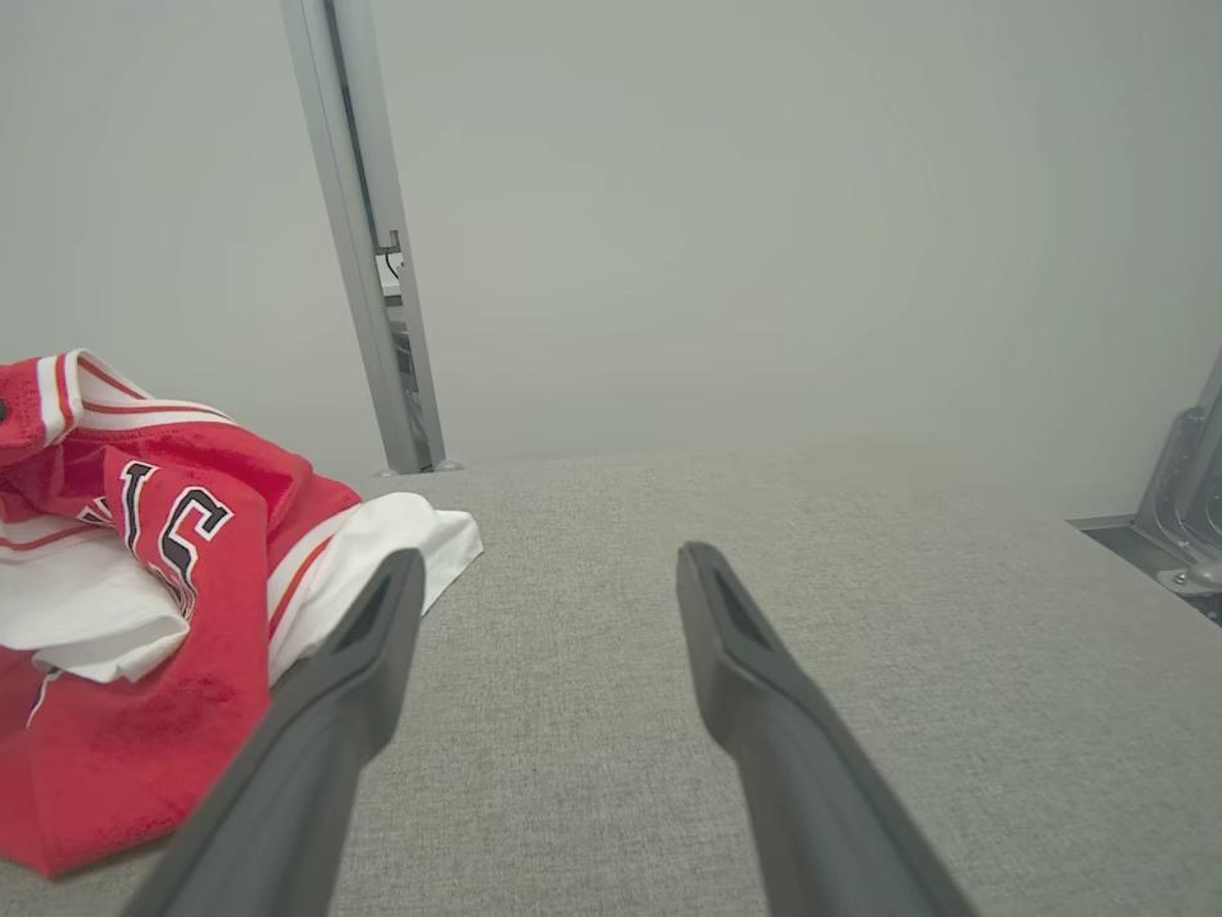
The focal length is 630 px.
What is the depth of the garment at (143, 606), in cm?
23.3
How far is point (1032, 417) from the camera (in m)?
0.72
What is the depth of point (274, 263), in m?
0.62
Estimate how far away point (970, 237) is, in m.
0.62
